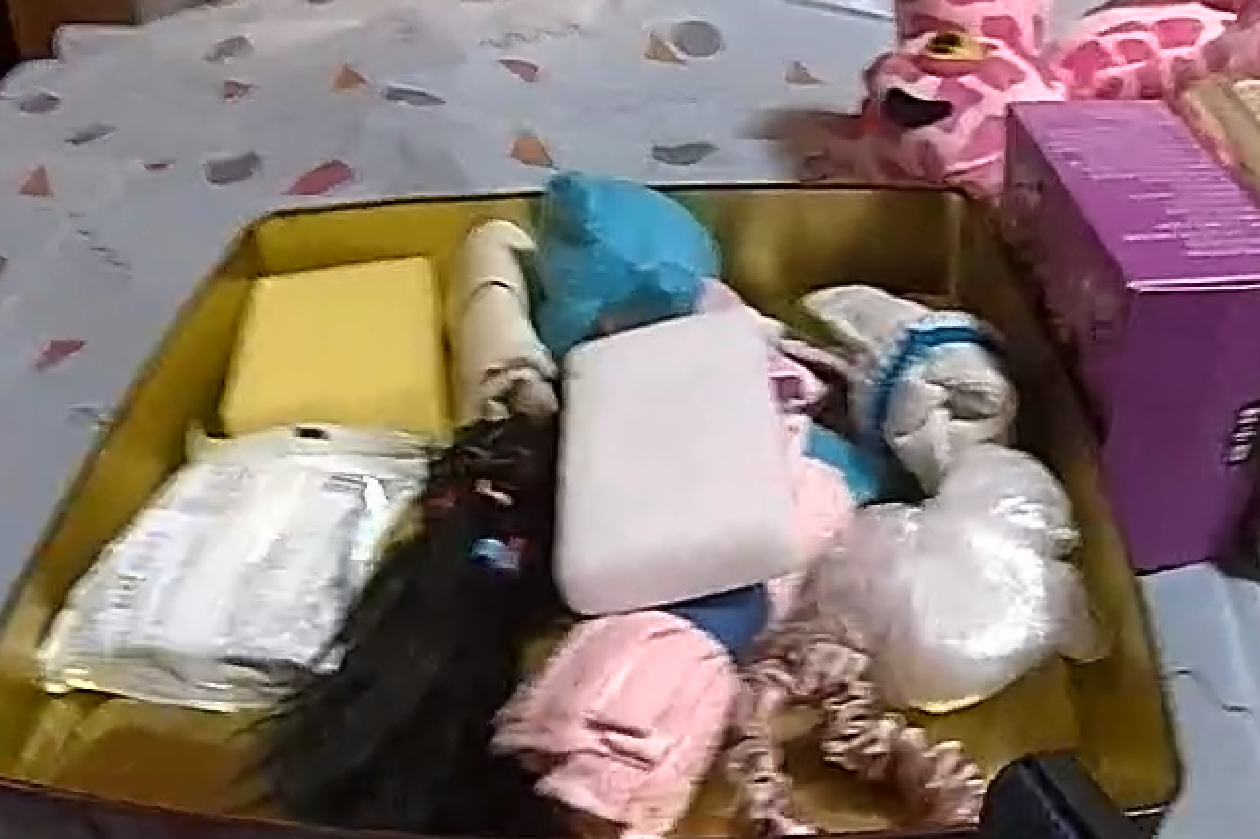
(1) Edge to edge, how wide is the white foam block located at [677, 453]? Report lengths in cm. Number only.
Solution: 5.9
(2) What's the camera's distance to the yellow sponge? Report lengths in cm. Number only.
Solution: 41.5
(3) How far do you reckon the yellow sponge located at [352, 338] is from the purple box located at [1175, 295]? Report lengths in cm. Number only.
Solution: 26.5
